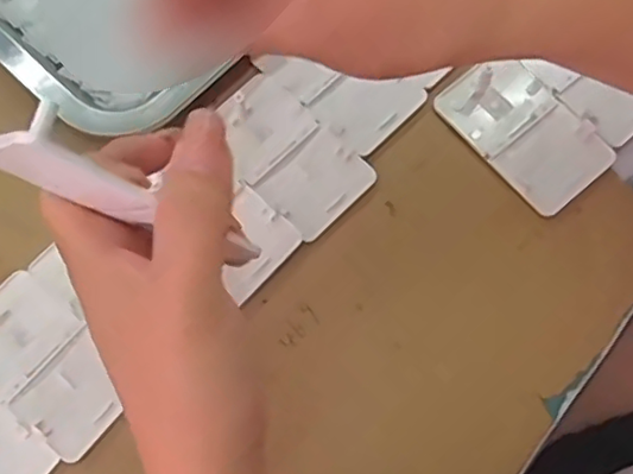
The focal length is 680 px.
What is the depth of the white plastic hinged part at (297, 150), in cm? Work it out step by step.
Edge pixels: (226, 101), (345, 211)
Actual size ~ 8.4 cm
Size in the image = sqrt((345 - 226)**2 + (211 - 101)**2) = 162 px
Depth = focal length * actual size / size in the image = 680 * 8.4 / 162 = 35.3 cm
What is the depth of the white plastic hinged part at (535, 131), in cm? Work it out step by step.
Edge pixels: (466, 72), (584, 190)
Actual size ~ 8.7 cm
Size in the image = sqrt((584 - 466)**2 + (190 - 72)**2) = 167 px
Depth = focal length * actual size / size in the image = 680 * 8.7 / 167 = 35.4 cm
